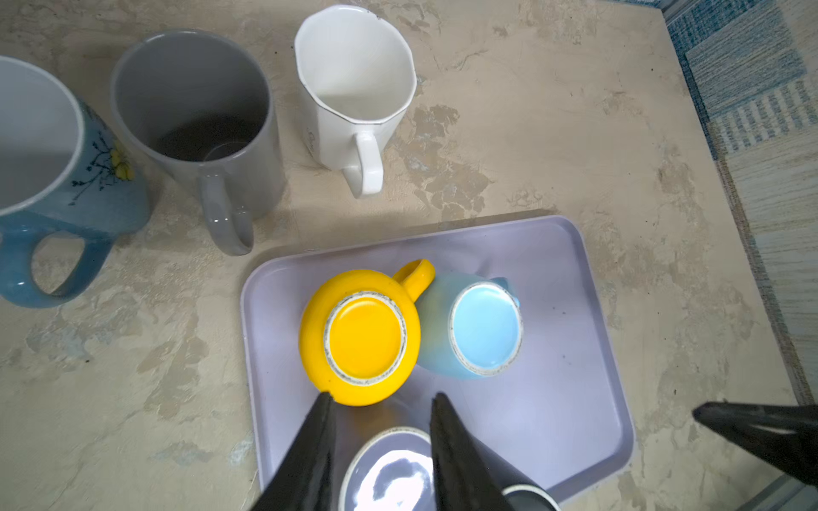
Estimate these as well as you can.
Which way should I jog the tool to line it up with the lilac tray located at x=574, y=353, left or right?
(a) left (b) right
(b) right
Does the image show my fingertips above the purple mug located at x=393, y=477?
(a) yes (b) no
(a) yes
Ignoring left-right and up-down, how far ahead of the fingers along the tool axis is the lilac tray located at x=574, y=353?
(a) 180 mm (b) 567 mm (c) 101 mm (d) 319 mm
(a) 180 mm
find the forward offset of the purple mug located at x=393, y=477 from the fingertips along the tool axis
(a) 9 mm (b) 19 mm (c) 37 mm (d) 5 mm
(c) 37 mm
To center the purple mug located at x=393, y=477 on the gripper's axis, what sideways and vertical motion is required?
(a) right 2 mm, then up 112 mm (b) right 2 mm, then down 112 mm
(b) right 2 mm, then down 112 mm
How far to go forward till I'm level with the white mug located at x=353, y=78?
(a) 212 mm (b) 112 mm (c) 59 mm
(a) 212 mm
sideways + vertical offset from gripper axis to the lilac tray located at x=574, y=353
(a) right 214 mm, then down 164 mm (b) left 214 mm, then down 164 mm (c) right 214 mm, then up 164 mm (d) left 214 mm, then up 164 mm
(a) right 214 mm, then down 164 mm
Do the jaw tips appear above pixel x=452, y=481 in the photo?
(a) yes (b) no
(a) yes
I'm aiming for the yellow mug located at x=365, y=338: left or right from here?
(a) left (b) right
(a) left
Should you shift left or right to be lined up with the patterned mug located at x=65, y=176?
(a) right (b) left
(b) left
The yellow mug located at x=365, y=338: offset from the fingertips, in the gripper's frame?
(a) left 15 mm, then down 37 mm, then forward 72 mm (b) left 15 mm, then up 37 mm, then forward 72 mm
(a) left 15 mm, then down 37 mm, then forward 72 mm
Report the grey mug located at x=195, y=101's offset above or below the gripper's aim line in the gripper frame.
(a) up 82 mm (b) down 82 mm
(a) up 82 mm
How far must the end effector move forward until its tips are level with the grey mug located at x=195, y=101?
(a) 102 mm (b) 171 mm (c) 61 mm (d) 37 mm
(b) 171 mm
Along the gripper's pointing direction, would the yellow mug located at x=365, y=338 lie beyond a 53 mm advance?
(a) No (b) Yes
(b) Yes
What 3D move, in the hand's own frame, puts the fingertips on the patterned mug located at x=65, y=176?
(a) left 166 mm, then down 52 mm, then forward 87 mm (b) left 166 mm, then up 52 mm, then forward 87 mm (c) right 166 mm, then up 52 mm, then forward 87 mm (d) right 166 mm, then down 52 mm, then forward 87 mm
(b) left 166 mm, then up 52 mm, then forward 87 mm
